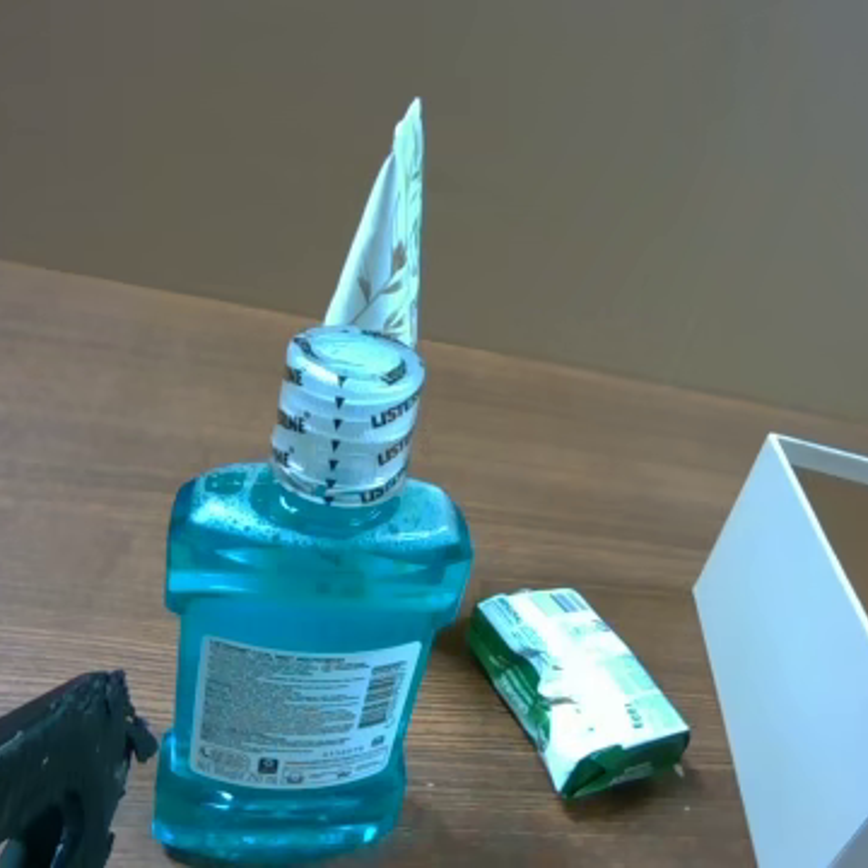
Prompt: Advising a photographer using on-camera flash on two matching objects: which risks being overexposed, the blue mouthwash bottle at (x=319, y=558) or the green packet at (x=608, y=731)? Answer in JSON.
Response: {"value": "the blue mouthwash bottle"}

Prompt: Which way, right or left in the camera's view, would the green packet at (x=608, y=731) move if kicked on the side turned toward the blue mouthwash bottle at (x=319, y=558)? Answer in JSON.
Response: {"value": "right"}

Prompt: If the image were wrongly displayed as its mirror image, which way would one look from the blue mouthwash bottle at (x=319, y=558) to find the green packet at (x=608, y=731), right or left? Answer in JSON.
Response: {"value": "left"}

